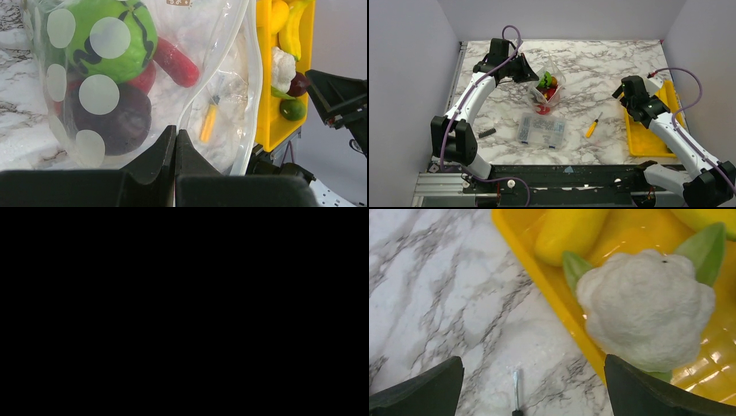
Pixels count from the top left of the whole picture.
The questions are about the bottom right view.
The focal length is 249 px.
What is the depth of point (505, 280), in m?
0.32
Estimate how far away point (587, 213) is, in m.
0.24
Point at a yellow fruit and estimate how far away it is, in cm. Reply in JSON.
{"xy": [576, 214], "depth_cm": 24.1}
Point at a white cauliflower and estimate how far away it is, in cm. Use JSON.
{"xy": [645, 313], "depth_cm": 19.4}
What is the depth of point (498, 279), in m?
0.32
